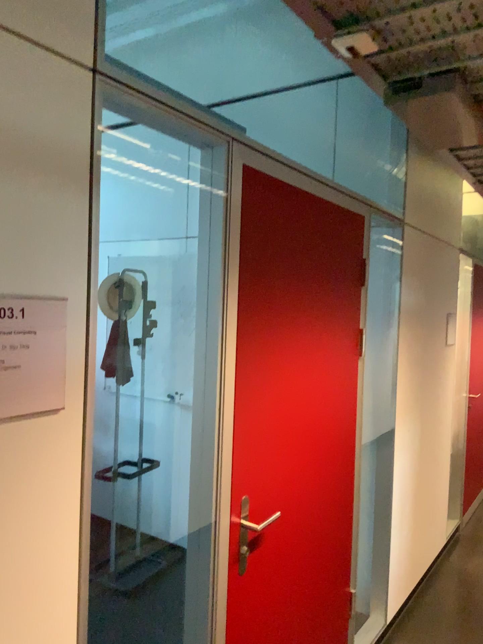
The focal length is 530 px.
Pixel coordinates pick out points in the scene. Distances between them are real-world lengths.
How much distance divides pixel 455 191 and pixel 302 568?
8.54 feet

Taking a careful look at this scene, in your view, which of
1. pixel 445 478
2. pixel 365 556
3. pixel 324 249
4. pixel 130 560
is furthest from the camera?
pixel 445 478

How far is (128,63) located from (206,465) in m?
2.93

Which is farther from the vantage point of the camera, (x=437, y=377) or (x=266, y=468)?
(x=437, y=377)

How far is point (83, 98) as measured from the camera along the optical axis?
1041 mm

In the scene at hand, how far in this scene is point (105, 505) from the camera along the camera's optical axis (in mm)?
3885

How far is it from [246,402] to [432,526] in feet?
8.61

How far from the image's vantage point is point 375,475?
277 centimetres

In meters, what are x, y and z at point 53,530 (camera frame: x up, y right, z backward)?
(-0.41, -0.36, -1.02)

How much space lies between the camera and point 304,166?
297 cm

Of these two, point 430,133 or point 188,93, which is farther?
point 188,93

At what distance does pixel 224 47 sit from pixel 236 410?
2.67 metres

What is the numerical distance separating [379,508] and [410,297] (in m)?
1.09

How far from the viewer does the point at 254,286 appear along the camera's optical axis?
62.0 inches

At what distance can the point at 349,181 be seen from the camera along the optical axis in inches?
114

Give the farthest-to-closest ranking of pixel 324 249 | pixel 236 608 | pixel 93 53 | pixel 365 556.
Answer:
pixel 365 556 > pixel 324 249 > pixel 236 608 > pixel 93 53

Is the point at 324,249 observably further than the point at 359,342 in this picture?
No

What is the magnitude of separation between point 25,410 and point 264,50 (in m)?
2.89

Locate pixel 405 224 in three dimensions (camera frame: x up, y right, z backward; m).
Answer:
(0.46, 0.83, -2.69)

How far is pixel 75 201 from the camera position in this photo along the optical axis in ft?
3.41

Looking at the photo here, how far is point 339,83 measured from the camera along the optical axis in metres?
2.95

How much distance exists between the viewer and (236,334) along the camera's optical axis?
151 centimetres

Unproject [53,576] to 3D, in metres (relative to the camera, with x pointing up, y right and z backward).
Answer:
(-0.50, -0.36, -1.02)
